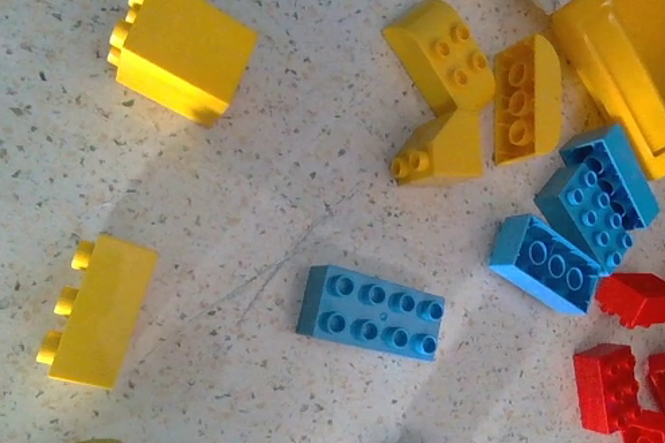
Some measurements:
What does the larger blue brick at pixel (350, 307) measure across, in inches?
1.2 inches.
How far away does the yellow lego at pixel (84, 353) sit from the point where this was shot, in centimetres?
16.5 centimetres.
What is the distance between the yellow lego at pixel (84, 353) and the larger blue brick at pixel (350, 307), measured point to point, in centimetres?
10.4 centimetres.
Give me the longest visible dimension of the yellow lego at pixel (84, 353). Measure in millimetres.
47 millimetres.
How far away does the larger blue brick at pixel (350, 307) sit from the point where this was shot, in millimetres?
229 millimetres.
